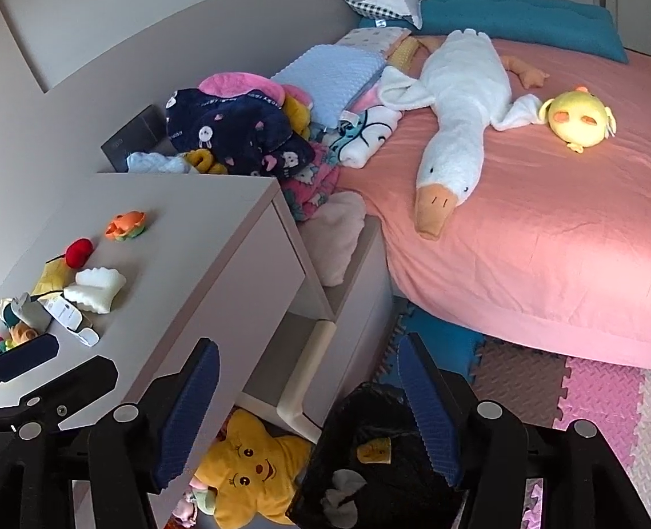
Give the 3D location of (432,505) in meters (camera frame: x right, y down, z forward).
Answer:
(0.264, 0.582, 0.671)

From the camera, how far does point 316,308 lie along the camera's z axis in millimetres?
614

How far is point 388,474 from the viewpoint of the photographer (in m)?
0.76

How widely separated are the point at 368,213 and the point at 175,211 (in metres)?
0.47

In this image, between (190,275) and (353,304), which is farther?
(353,304)

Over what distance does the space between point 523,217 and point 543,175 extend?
15.1 cm

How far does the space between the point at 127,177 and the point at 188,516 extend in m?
0.89

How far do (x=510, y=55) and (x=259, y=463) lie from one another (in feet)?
5.51

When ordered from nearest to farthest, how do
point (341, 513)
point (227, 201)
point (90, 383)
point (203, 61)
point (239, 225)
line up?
point (90, 383), point (239, 225), point (227, 201), point (341, 513), point (203, 61)

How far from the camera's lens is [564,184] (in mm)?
654

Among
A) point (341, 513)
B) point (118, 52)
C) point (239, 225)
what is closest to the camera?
point (239, 225)

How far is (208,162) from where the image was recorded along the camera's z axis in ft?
2.03

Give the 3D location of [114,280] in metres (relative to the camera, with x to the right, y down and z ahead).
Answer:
(-0.225, 0.018, 0.328)

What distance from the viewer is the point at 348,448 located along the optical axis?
2.678ft

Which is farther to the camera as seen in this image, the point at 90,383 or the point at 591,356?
the point at 591,356

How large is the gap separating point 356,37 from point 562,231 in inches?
47.48

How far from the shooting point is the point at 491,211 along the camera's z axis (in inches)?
26.39

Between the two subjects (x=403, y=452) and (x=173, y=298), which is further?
(x=403, y=452)

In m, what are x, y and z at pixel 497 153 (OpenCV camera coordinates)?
(0.424, -0.267, 0.755)

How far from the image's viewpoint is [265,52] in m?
1.01

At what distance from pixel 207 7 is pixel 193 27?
87 mm

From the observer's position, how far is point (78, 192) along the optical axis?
0.58 meters

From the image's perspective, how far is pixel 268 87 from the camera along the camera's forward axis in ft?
2.18
